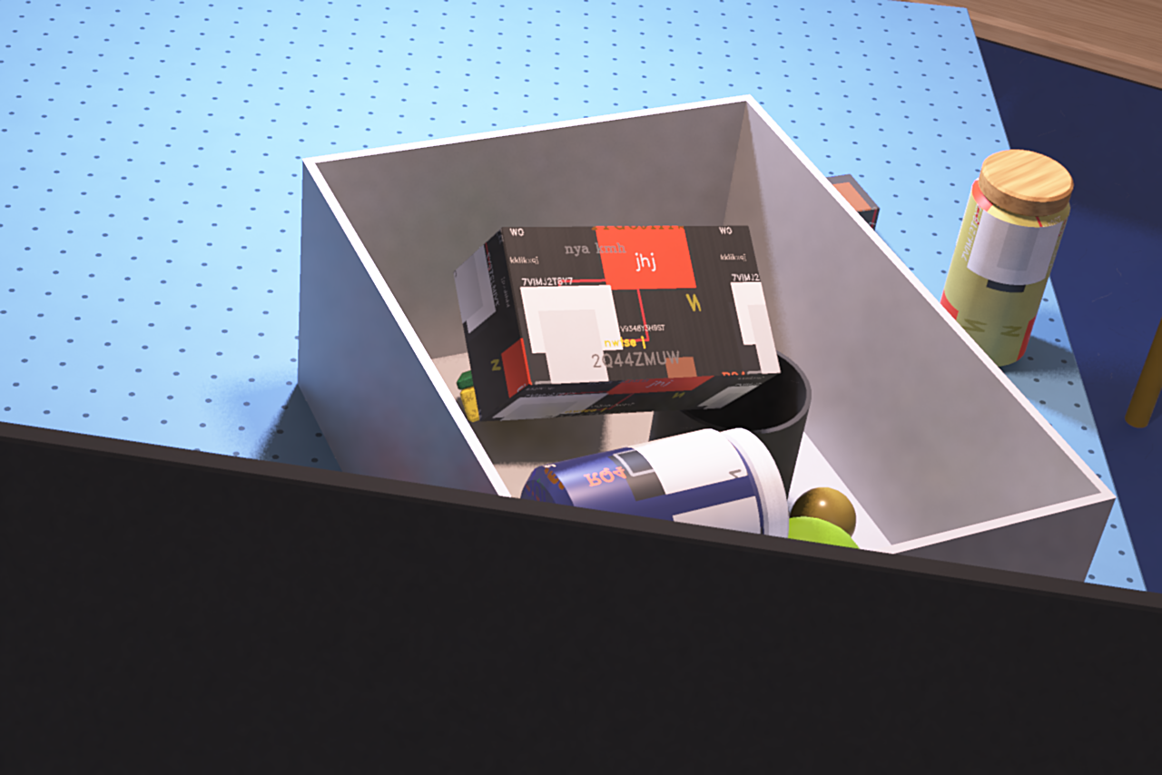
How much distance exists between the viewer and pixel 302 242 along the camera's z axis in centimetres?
119.5

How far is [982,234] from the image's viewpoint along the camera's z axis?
1.298 meters

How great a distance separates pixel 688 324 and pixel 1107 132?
6.462 feet

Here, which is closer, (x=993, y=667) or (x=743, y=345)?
(x=993, y=667)

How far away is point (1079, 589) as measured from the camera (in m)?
0.550

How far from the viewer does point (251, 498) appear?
0.555 meters

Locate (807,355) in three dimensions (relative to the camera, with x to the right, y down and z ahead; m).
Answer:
(0.144, -0.020, 1.259)

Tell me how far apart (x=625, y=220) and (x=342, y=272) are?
235mm

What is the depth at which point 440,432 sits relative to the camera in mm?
1020

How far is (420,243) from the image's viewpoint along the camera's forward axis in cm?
123.3

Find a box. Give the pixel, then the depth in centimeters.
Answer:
(613, 320), 104.9 centimeters

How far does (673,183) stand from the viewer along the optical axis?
4.230ft

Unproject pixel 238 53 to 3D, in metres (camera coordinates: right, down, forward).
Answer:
(-0.273, -0.266, 1.576)

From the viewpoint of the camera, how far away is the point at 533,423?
1259 mm

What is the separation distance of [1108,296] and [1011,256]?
1.318 metres

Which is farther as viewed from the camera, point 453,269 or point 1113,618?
point 453,269

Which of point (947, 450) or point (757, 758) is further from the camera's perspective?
point (947, 450)

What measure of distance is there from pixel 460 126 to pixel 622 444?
0.382 meters
